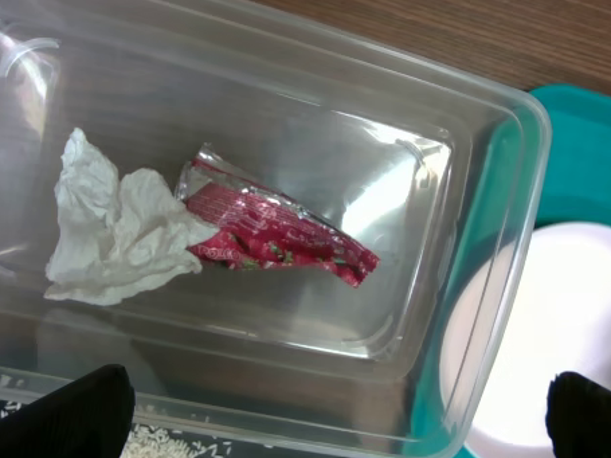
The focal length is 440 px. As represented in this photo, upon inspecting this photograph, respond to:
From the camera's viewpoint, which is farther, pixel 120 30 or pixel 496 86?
pixel 120 30

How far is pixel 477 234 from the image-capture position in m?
0.287

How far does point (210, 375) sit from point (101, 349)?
0.239ft

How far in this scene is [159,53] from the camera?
280 millimetres

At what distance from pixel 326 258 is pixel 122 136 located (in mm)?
151

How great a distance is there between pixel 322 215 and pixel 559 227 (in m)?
0.163

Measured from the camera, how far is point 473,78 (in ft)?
0.617

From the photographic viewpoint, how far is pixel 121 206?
9.86 inches

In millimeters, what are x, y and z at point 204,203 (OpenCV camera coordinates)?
(-57, -15, 258)

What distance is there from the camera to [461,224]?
0.968 ft

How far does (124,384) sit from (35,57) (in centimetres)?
26.1

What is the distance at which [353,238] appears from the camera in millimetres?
297

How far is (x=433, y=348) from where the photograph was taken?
11.86 inches

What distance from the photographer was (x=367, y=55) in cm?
19.1

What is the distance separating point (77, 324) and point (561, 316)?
13.19 inches

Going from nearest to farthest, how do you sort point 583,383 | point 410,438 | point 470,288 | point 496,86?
1. point 583,383
2. point 496,86
3. point 410,438
4. point 470,288

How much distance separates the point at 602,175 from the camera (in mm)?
297

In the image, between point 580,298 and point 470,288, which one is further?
point 580,298

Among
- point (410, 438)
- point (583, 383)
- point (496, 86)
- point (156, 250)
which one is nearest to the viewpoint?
point (583, 383)

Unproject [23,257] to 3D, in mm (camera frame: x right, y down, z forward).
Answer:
(-178, 18, 291)

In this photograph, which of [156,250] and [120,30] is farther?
[120,30]

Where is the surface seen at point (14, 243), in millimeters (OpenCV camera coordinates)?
(-183, 10, 290)

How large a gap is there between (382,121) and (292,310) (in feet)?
0.467
